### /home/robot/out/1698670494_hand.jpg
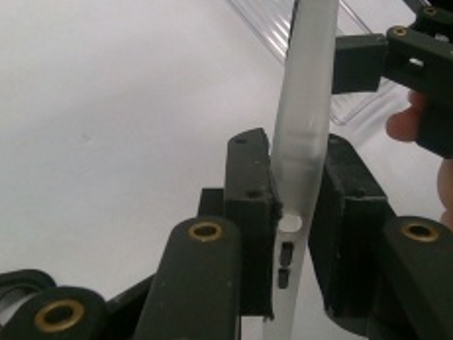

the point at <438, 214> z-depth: 33.5 centimetres.
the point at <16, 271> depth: 18.9 centimetres.
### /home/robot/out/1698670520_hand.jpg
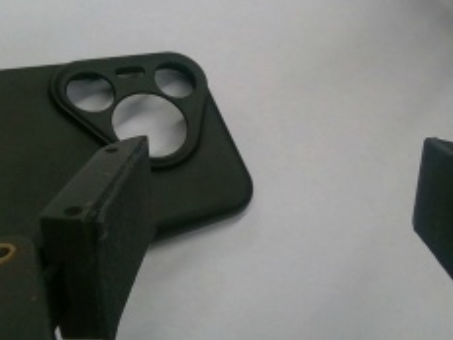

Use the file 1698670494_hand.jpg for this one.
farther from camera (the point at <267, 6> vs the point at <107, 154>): The point at <267, 6>.
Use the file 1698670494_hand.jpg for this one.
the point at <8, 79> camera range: 23.9 centimetres.
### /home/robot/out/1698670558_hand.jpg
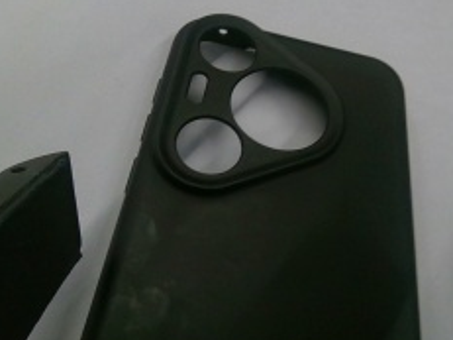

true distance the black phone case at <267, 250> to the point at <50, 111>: 7.6 centimetres.
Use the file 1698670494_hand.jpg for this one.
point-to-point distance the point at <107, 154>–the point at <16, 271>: 7.9 centimetres.
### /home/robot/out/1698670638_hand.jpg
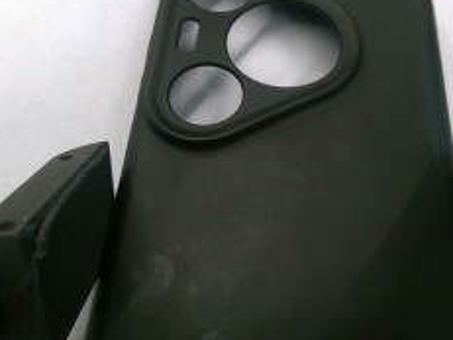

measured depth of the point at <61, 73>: 12.3 centimetres.
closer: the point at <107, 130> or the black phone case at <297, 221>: The black phone case at <297, 221>.
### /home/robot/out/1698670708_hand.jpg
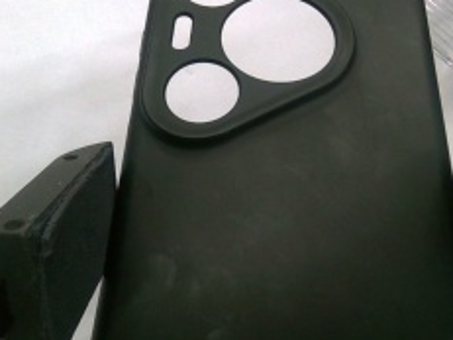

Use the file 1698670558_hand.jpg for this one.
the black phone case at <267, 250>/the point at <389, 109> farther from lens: The point at <389, 109>.
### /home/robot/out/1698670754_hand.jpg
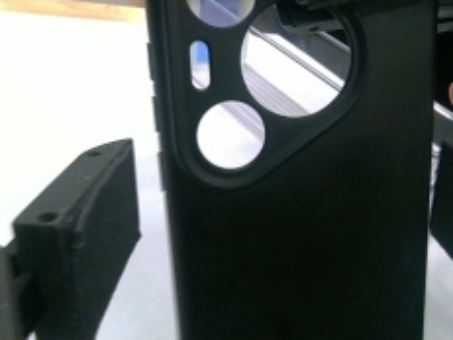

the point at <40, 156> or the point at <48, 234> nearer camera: The point at <48, 234>.
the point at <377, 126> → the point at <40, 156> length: 20.0 centimetres.
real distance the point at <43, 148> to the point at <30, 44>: 13.6 centimetres.
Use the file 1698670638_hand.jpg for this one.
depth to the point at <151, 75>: 10.0 centimetres.
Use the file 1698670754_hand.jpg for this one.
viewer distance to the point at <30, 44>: 34.2 centimetres.
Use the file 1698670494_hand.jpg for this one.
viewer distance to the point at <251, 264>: 8.2 centimetres.
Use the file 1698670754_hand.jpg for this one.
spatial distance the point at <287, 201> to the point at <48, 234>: 5.9 centimetres.
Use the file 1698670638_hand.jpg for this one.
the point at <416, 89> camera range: 9.6 centimetres.
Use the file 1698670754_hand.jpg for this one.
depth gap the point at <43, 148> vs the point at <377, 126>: 14.4 centimetres.
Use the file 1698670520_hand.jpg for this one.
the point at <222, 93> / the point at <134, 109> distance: 4.4 centimetres.
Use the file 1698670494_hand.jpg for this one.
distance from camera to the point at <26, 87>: 24.1 centimetres.
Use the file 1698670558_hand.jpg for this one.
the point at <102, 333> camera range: 9.2 centimetres.
